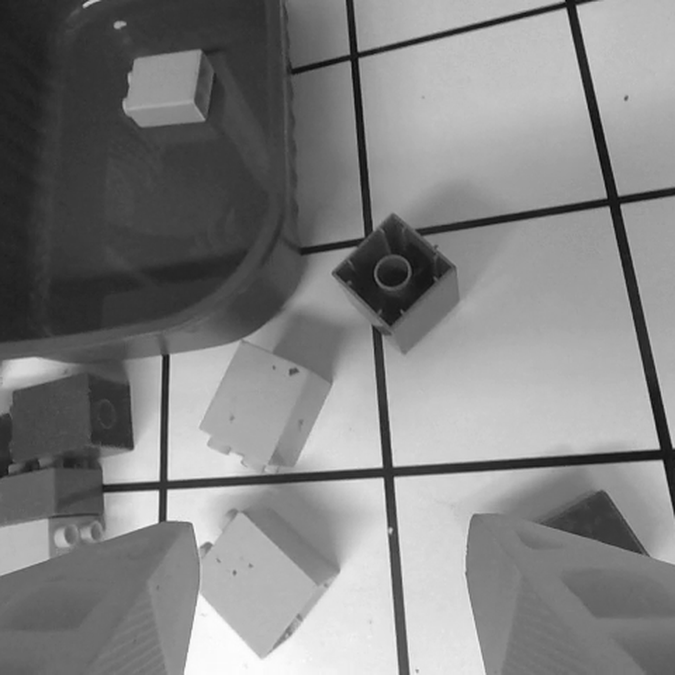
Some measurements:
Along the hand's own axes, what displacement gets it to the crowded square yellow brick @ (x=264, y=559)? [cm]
2.0 cm left; 8.0 cm down; 7.1 cm forward.
